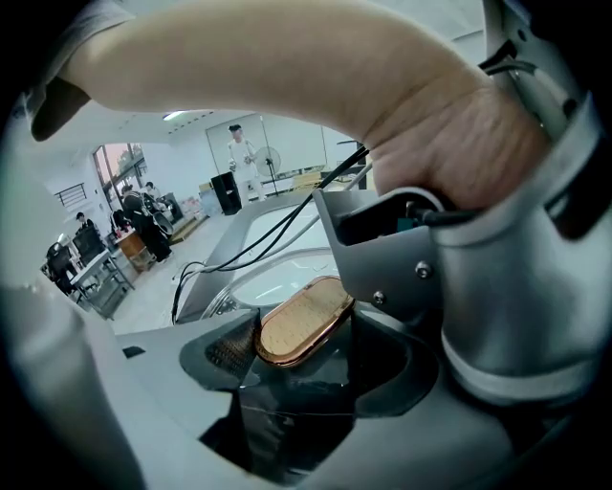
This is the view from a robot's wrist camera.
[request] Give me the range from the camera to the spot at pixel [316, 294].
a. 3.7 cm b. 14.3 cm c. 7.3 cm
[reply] c
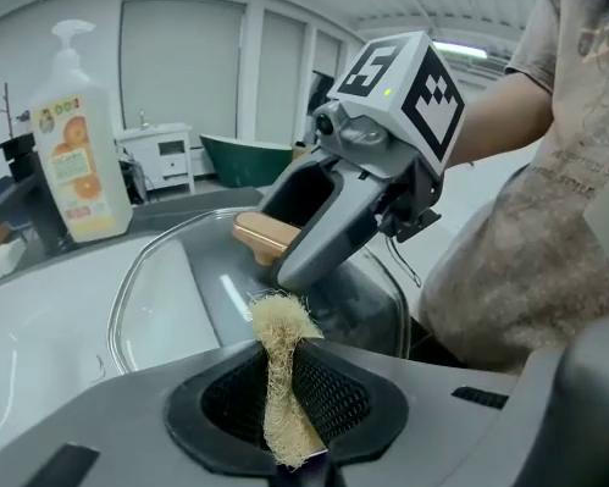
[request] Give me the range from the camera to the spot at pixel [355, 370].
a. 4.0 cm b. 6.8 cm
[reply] b
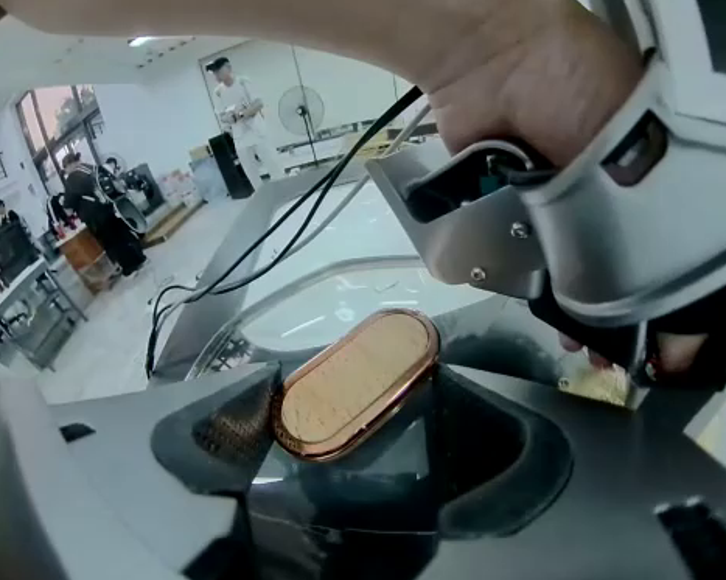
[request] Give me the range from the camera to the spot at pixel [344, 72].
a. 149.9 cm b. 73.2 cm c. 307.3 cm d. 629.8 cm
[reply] c
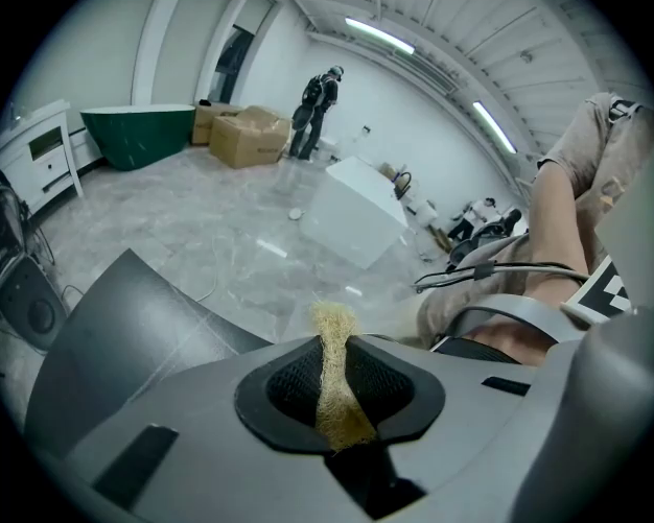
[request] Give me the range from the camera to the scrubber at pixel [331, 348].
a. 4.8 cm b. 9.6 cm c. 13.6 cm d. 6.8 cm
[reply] b
